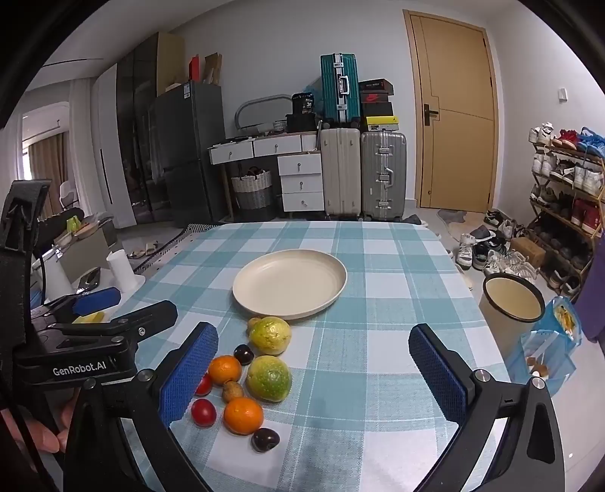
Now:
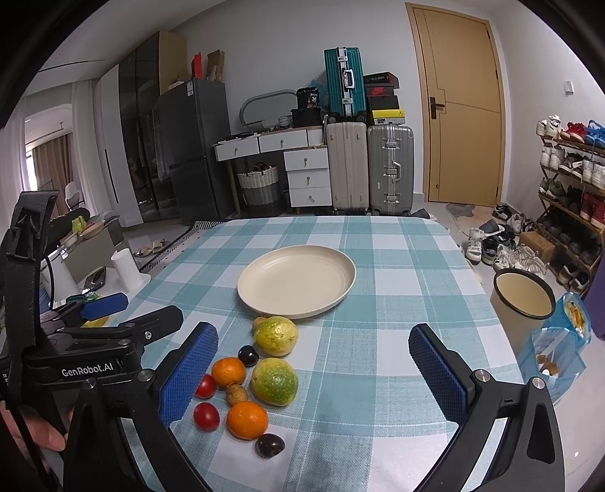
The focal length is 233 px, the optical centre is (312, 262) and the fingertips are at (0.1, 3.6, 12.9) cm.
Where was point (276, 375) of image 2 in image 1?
[272, 371]
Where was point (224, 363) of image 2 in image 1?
[220, 361]
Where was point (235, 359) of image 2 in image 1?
[231, 357]
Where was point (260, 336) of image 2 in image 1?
[255, 335]
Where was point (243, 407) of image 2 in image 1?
[239, 402]
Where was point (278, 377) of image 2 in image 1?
[274, 373]
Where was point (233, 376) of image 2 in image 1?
[229, 373]
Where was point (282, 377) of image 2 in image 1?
[277, 373]
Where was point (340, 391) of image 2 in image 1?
[332, 388]
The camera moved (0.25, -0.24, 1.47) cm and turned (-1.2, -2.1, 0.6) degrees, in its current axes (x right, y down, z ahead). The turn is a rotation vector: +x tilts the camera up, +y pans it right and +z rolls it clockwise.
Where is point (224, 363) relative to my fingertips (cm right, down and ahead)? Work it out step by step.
Same point in image 1: (220, 361)
Lens distortion: too large to triangulate
Depth ≈ 23.4 cm
Right of the camera ≈ -10.1 cm
Down from the camera ≈ 11.6 cm
Offset = (right, down, depth) - fingertips = (-10.1, 11.6, 23.4) - (0.1, 3.6, 12.9) = (-10.2, 8.0, 10.5) cm
Is that point where the fingertips would close? no
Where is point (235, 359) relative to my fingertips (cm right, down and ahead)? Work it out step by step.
Same point in image 1: (231, 357)
Lens distortion: too large to triangulate
Depth ≈ 24.9 cm
Right of the camera ≈ -9.2 cm
Down from the camera ≈ 11.6 cm
Offset = (right, down, depth) - fingertips = (-9.2, 11.6, 24.9) - (0.1, 3.6, 12.9) = (-9.3, 8.0, 12.0) cm
Is that point where the fingertips would close? no
